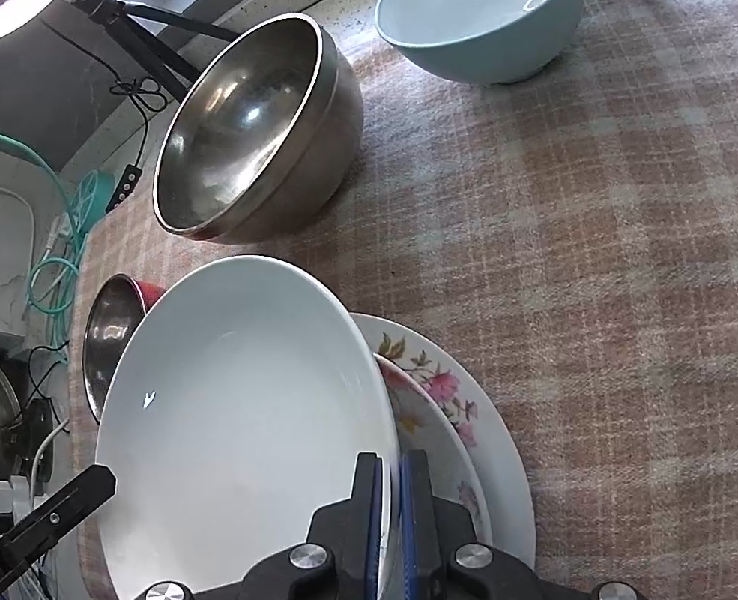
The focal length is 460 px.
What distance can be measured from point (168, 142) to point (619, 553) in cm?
34.7

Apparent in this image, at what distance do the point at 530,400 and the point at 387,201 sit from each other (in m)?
0.130

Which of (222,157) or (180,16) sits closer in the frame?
(222,157)

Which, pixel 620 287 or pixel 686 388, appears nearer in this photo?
pixel 686 388

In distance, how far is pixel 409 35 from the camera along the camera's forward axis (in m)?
0.216

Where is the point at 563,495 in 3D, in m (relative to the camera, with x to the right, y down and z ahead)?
(0.080, 0.080, 0.167)

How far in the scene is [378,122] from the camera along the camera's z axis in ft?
0.892

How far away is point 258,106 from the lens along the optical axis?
283 mm

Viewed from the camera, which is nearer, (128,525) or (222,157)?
(128,525)

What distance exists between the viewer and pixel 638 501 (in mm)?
148

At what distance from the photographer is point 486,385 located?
200 millimetres

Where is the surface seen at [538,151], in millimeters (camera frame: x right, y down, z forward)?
(82, -75, 210)

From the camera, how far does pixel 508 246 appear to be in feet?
0.683

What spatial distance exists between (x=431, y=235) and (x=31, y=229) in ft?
2.340

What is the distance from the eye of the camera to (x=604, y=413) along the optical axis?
0.167 m

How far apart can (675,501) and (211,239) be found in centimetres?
25.2

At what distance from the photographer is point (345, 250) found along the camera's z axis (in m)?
0.257

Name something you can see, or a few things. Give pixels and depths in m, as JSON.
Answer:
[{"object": "floral plates", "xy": [453, 411], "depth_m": 0.178}]
